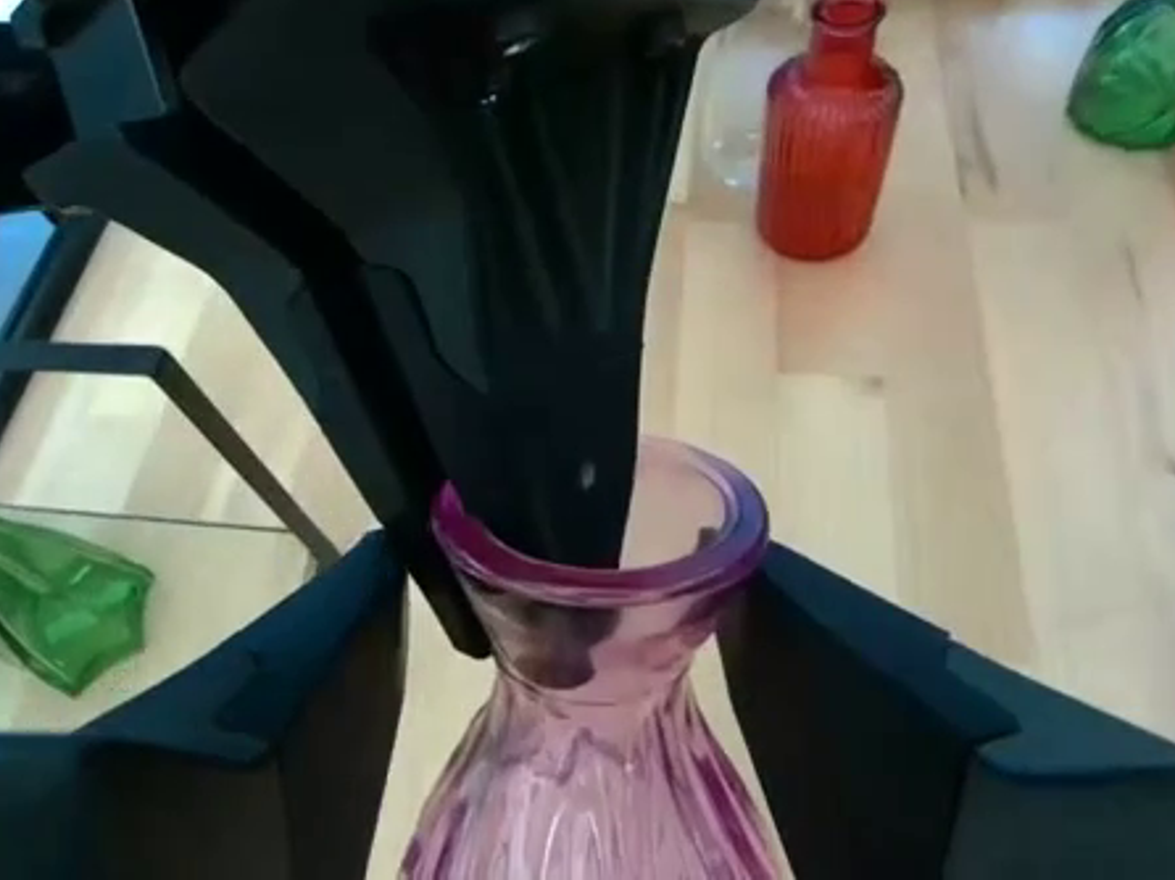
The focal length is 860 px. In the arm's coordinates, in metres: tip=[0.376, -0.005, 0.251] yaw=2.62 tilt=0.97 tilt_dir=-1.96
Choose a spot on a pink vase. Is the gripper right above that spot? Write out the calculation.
Pink vase: pixel (591, 789)
Spot straight below the gripper: (558, 563)
Offset right in the image ≈ 0.001 m
Offset up in the image ≈ -0.025 m
Image right, in the arm's axes = (cos(yaw), sin(yaw)) = (cos(2.62), sin(2.62)) = (-0.867, 0.498)
Image up, in the arm's axes = (-sin(yaw), cos(yaw)) = (-0.498, -0.867)
Move = offset right × image right + offset up × image up = 0.001 × (-0.867, 0.498) + (-0.025) × (-0.498, -0.867) = (0.012, 0.022) m
Goal = tip + move = (0.376, -0.005) + (0.012, 0.022) = (0.388, 0.017) m
Distance to move = √(0.012² + 0.022²) = 0.025 m
Lined up (within 0.02 m)? 0.025 ≥ 0.02, so no
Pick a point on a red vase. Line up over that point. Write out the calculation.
Red vase: pixel (836, 90)
Spot straight below the gripper: (558, 563)
Offset right in the image ≈ 0.118 m
Offset up in the image ≈ 0.279 m
Image right, in the arm's axes = (cos(yaw), sin(yaw)) = (cos(2.62), sin(2.62)) = (-0.867, 0.498)
Image up, in the arm's axes = (-sin(yaw), cos(yaw)) = (-0.498, -0.867)
Move = offset right × image right + offset up × image up = 0.118 × (-0.867, 0.498) + 0.279 × (-0.498, -0.867) = (-0.241, -0.183) m
Goal = tip + move = (0.376, -0.005) + (-0.241, -0.183) = (0.135, -0.188) m
Distance to move = √((-0.241)² + (-0.183)²) = 0.303 m
Already lined up (within 0.02 m)? 0.303 ≥ 0.02, so no
